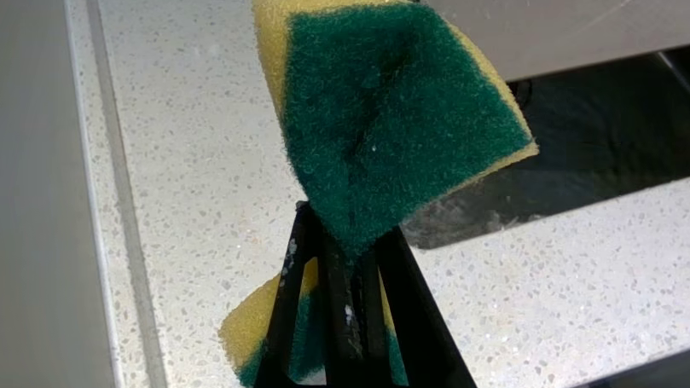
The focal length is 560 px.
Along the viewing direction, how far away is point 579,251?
About 0.344 metres
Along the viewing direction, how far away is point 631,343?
About 0.317 metres
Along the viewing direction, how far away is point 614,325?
About 0.322 metres
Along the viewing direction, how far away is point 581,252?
About 0.344 metres
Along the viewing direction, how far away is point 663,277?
About 0.338 metres
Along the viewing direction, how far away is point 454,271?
About 0.334 metres
